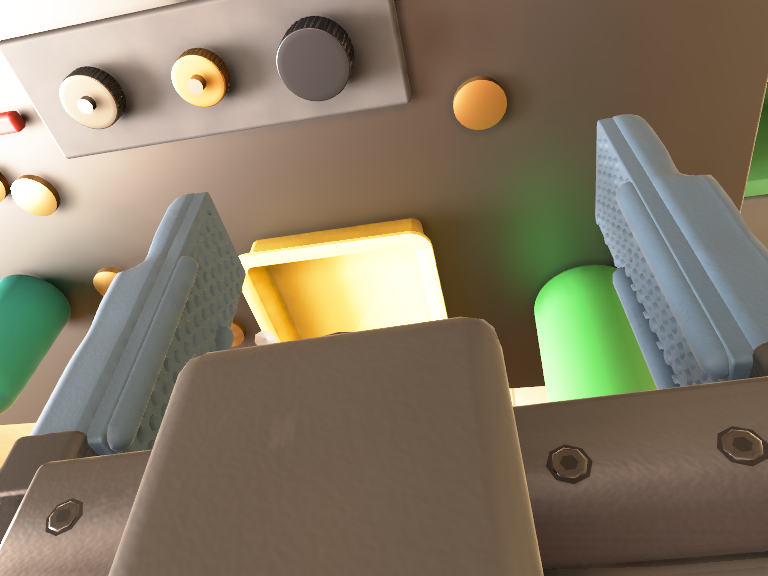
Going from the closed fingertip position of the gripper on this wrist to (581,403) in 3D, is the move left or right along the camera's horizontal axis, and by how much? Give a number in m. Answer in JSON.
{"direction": "right", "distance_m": 0.018}

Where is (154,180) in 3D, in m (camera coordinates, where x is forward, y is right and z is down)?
(0.535, -0.201, -0.094)

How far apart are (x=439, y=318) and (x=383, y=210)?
113 millimetres

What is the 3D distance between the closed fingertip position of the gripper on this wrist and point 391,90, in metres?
0.33

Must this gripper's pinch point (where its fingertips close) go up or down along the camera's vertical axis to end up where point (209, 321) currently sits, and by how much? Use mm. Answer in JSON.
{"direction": "down", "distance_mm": 29}

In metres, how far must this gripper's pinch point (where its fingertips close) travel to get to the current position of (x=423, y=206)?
0.38

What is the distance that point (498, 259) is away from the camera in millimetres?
565

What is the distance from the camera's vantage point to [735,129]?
0.47 metres

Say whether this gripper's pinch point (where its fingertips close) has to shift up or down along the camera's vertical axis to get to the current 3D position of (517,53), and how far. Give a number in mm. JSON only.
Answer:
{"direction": "up", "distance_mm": 147}

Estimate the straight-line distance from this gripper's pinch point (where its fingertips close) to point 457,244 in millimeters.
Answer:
406

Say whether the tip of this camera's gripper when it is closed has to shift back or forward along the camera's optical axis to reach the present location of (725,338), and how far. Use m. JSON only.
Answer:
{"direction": "back", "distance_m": 0.069}

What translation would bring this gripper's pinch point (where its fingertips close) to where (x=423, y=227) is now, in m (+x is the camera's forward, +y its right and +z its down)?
(0.391, 0.030, -0.033)

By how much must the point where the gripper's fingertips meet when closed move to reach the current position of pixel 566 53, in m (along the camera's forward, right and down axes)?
(0.281, 0.125, -0.146)

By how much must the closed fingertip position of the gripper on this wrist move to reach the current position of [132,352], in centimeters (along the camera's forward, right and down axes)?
(-4.4, -5.1, 3.3)

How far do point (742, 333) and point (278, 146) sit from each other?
456 millimetres

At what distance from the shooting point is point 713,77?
44.1 centimetres

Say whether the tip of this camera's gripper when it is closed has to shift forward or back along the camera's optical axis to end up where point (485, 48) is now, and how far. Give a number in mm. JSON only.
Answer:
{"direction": "forward", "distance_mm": 282}

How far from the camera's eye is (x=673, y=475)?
63 mm

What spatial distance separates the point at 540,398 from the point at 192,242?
1892 millimetres

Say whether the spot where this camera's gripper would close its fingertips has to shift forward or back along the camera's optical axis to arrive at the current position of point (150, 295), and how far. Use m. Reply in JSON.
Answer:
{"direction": "back", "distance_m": 0.032}
